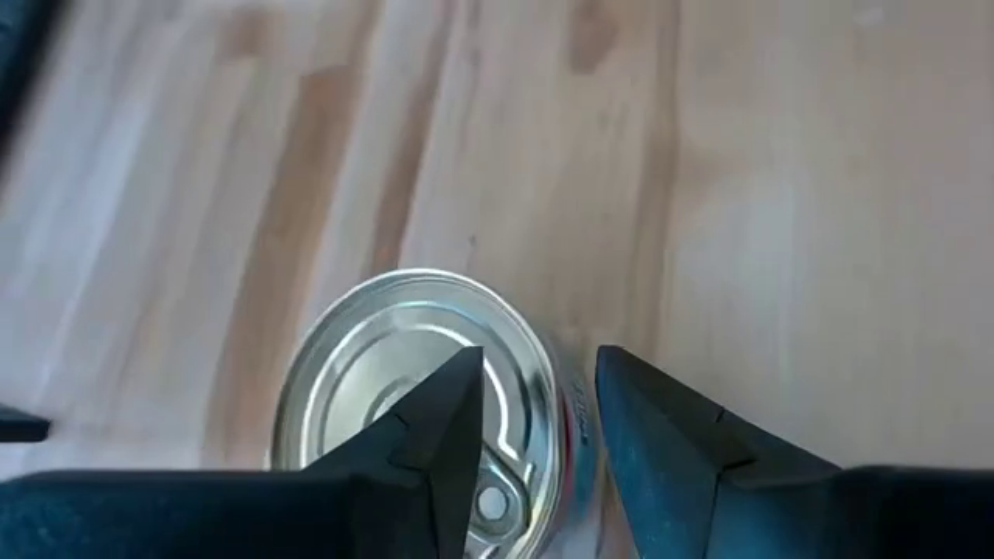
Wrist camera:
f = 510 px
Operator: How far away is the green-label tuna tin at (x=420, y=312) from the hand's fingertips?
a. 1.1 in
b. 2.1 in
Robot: b
